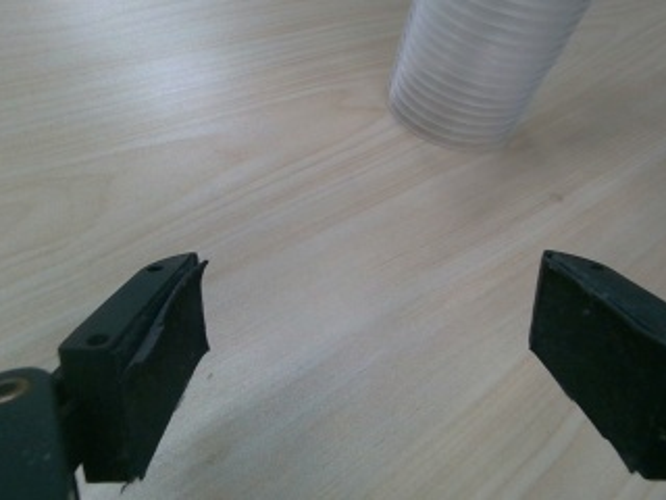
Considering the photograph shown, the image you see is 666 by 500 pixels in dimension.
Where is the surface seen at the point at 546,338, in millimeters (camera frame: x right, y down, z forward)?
(44, 18, 93)

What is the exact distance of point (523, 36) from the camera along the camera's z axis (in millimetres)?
179

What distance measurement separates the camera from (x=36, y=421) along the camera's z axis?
0.055m

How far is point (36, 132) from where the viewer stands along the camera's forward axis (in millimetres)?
184

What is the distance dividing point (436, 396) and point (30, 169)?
0.566 feet

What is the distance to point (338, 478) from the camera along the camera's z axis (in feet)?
0.419

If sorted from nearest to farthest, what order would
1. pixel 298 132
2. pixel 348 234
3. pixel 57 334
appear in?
pixel 57 334, pixel 348 234, pixel 298 132

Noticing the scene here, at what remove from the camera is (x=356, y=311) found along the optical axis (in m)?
0.160

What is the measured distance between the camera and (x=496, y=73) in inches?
7.56

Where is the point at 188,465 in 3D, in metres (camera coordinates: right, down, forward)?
(-0.040, 0.059, 0.123)

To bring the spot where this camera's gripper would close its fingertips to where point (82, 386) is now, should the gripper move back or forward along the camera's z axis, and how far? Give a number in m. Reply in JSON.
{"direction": "back", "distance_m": 0.051}

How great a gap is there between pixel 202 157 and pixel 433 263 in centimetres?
10.6

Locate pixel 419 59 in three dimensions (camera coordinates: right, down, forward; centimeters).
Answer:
(3.9, -8.6, 20.3)

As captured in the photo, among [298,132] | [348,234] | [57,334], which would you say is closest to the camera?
[57,334]

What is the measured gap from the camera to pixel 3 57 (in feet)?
0.682

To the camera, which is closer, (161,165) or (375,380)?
(375,380)

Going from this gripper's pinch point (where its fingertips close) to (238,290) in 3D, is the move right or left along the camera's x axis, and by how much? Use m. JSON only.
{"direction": "left", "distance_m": 0.041}

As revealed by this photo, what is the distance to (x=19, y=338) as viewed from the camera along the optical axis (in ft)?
0.443

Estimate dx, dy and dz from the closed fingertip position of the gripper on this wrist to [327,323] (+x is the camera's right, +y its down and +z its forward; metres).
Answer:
(-0.009, 0.018, 0.042)

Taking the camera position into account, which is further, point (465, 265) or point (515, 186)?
point (515, 186)

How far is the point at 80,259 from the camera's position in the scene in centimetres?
15.4

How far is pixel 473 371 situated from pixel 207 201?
0.386ft

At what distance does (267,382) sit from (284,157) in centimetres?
10.1

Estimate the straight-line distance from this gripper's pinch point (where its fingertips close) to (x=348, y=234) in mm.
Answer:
68

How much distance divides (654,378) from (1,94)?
246 mm

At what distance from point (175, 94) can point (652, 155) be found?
0.254 metres

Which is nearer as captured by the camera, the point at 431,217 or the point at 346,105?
the point at 431,217
